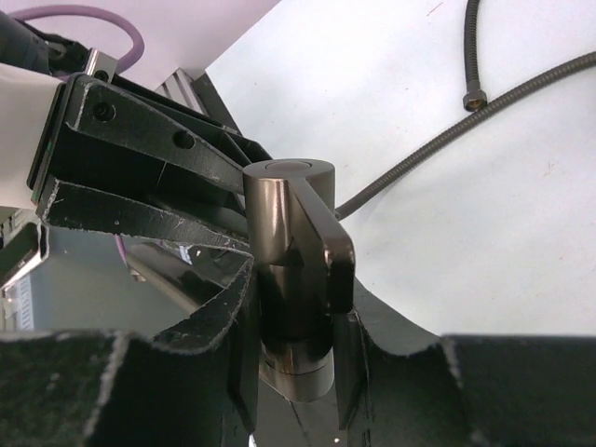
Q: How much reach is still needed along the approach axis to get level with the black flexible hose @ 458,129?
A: 25.5cm.
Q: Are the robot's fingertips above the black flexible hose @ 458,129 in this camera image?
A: No.
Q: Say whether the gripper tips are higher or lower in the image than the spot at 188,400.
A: The gripper tips are higher in the image.
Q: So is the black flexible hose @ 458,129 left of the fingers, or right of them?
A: The answer is right.
